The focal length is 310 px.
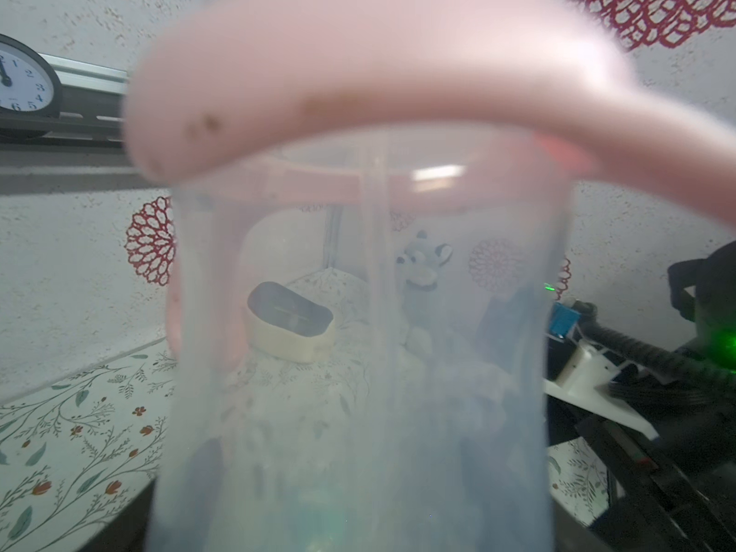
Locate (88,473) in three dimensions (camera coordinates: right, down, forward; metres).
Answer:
(-0.329, 0.219, 0.346)

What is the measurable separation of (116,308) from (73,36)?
15.19 inches

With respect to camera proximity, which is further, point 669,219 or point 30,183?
point 669,219

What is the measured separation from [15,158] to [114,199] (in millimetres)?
119

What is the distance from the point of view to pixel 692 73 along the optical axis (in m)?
0.50

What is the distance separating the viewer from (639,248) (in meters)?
0.61

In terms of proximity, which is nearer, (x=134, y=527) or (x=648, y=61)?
(x=134, y=527)

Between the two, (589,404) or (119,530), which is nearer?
(119,530)

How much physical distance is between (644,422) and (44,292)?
0.68m

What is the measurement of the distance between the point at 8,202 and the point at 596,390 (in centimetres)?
64.6

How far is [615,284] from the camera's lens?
645mm

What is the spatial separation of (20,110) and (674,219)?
971 mm

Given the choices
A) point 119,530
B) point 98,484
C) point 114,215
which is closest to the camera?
point 119,530

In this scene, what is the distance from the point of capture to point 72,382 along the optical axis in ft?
1.48

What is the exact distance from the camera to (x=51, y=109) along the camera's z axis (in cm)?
34.1

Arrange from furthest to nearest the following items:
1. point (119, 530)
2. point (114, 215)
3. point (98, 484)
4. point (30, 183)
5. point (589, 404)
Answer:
point (114, 215), point (30, 183), point (98, 484), point (589, 404), point (119, 530)

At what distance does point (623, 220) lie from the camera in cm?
61.7

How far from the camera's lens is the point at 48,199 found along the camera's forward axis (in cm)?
41.0

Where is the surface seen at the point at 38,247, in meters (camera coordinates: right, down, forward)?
(-0.475, -0.039, 0.417)

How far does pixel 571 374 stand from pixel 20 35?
660 mm

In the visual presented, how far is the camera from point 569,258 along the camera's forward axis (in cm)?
67.5

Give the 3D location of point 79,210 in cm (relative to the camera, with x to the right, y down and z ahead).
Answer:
(-43.9, -9.4, 44.4)

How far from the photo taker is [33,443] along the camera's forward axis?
0.36 m
